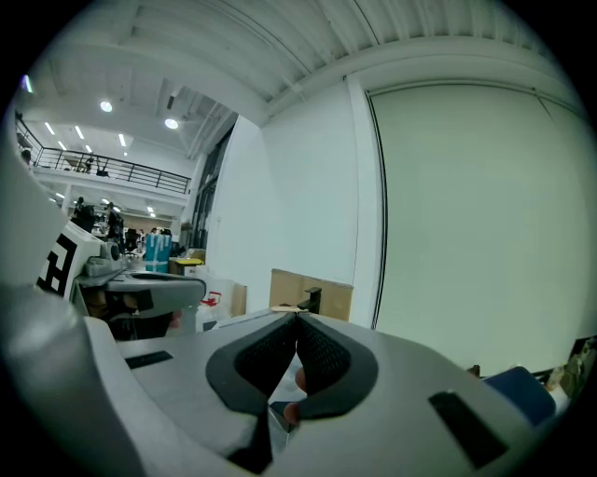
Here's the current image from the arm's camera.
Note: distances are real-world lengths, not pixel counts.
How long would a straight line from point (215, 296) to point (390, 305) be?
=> It's about 48.1 inches.
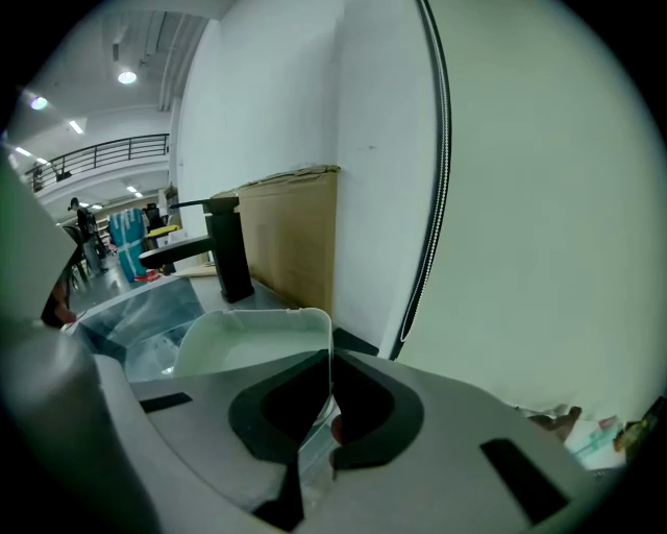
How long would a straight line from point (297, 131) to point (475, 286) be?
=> It's about 18.4 inches.
